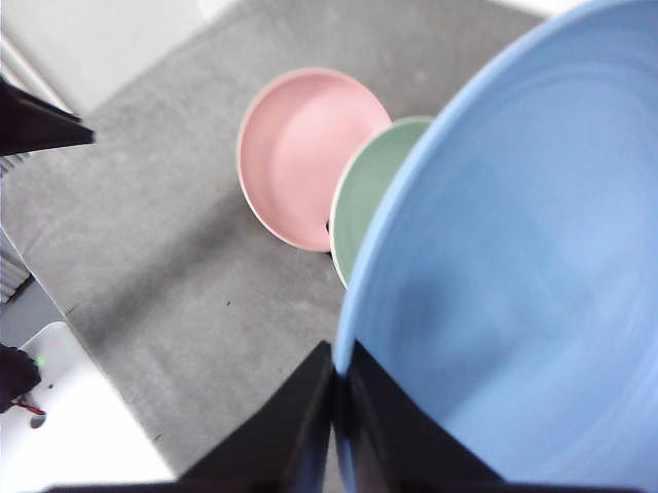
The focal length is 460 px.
Query: Depth reading at the point at <460, 221>? Report lengths in centimetres.
Result: 15 cm.
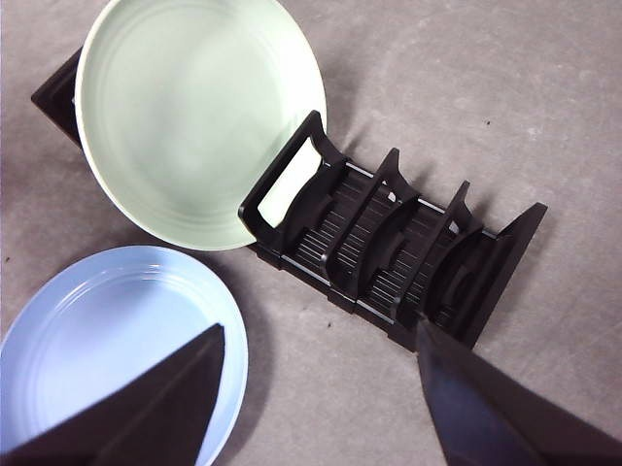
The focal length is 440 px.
Query: Depth reading at the blue plate at <98, 340>? Report lengths in centimetres.
Result: 36 cm.
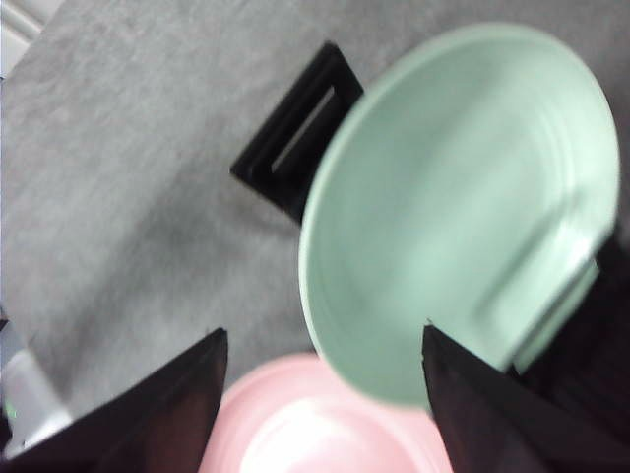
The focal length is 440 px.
Query: Depth reading at the green plate at <463, 197>? Report lengths in centimetres.
Result: 25 cm.
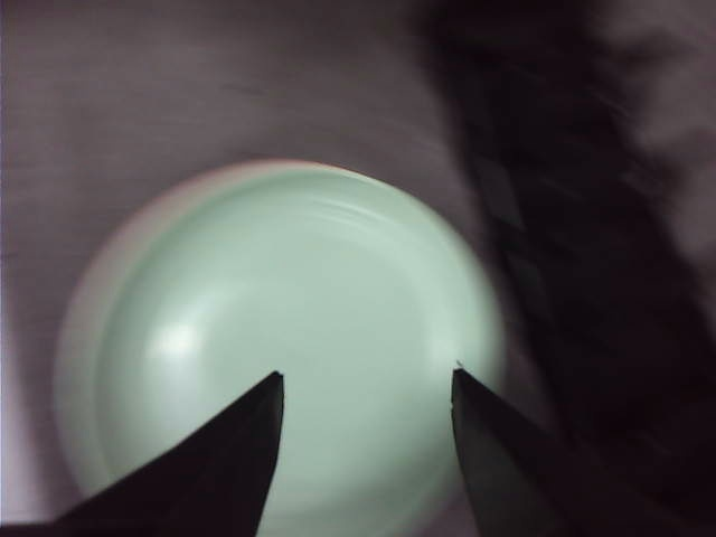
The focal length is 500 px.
Query: Depth reading at the green plate at <281, 337>? Report lengths in centimetres.
Result: 28 cm.
